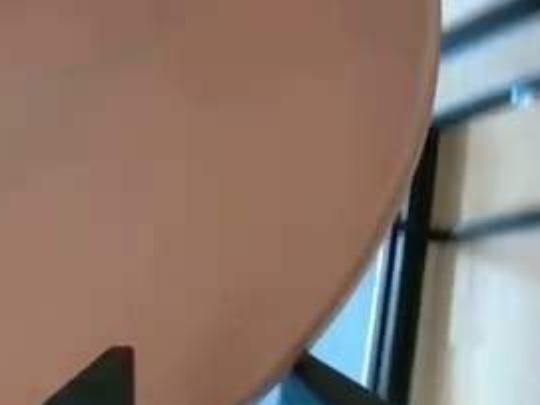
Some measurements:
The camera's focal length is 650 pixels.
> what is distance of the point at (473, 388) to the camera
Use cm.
About 39.0 centimeters
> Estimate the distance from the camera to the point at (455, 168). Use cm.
About 45.7 centimeters
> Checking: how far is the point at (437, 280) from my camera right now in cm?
About 43.8 centimeters
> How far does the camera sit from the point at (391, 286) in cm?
About 44.6 centimeters
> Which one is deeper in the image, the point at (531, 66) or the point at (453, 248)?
The point at (453, 248)
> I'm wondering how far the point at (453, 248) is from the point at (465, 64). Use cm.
About 20.7 centimeters
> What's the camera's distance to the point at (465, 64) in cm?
About 25.0 centimeters
